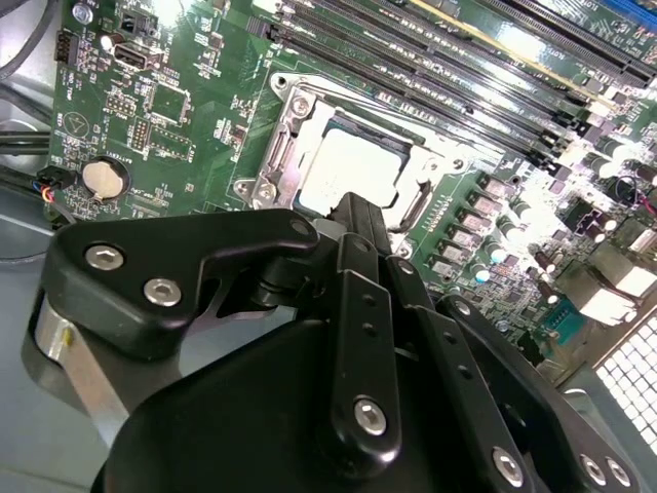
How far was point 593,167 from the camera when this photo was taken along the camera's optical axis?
0.656 ft

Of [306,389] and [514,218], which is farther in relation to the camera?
[514,218]

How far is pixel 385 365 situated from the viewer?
77 mm

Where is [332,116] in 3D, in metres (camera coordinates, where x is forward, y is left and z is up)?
(0.190, -0.002, 0.059)

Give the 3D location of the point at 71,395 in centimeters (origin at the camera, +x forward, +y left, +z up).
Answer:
(7.9, 5.0, -3.0)

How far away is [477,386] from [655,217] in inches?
7.33

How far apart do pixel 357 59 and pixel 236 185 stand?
3.38 inches

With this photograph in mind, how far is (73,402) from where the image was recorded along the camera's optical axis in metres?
0.079

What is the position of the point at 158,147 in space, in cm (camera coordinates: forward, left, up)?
(20.3, 8.5, 4.8)

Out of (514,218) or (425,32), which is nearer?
(425,32)

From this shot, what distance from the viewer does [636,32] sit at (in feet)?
0.570

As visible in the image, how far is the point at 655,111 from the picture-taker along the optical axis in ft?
0.624

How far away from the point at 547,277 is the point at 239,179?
185 mm

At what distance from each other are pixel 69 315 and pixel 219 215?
0.135 feet

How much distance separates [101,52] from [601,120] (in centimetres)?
23.1

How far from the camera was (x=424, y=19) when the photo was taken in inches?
6.69

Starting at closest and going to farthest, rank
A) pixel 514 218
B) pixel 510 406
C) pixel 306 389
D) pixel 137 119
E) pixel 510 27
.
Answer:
pixel 306 389
pixel 510 406
pixel 510 27
pixel 137 119
pixel 514 218

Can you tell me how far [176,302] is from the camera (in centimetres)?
7.3

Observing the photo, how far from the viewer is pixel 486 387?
0.084 meters

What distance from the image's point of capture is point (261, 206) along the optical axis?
21.3 cm

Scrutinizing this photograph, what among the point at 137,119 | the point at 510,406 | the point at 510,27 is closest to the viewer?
the point at 510,406

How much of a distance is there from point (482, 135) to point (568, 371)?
149mm

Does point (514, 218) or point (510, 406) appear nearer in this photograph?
point (510, 406)
